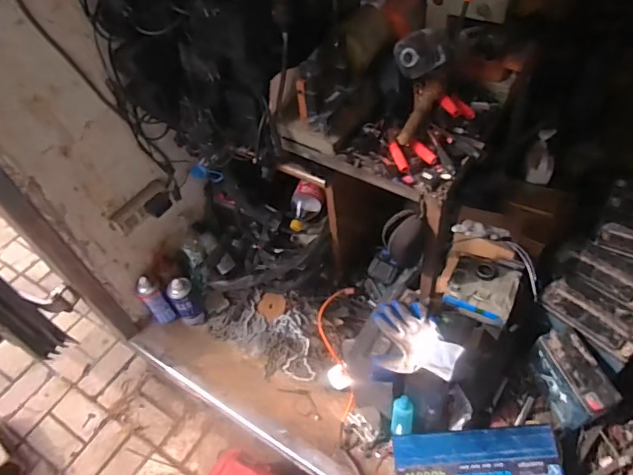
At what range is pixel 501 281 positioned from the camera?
978 mm

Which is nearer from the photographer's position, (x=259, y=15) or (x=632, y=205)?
(x=259, y=15)

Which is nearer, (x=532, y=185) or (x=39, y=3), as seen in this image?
(x=39, y=3)

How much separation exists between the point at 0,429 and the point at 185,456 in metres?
0.571

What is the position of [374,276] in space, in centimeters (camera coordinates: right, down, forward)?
(15.0, 10.1, 118.6)

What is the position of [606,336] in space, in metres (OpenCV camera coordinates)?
(0.617, 0.210, 0.943)

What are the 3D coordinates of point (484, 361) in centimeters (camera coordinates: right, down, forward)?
(40.3, 29.7, 108.3)

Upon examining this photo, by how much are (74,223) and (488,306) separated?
2.996 ft

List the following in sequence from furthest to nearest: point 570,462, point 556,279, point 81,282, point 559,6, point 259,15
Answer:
point 559,6 > point 81,282 > point 556,279 > point 570,462 > point 259,15

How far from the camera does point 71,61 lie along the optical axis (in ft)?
3.001

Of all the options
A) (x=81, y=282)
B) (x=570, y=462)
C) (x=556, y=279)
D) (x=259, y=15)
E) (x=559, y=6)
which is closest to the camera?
(x=259, y=15)

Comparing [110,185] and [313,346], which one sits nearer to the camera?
[110,185]

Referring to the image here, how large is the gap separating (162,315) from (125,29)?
72.9 centimetres

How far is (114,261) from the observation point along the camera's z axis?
1184 millimetres

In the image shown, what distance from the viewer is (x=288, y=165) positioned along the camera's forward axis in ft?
3.337

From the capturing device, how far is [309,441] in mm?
1082

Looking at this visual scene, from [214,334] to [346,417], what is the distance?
0.438 metres

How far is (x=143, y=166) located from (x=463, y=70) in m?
0.780

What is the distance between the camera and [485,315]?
3.144 feet

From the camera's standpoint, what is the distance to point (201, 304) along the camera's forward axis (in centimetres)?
131.2

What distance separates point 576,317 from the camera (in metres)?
0.975

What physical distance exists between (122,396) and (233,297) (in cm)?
58.1

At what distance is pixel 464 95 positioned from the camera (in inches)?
39.01
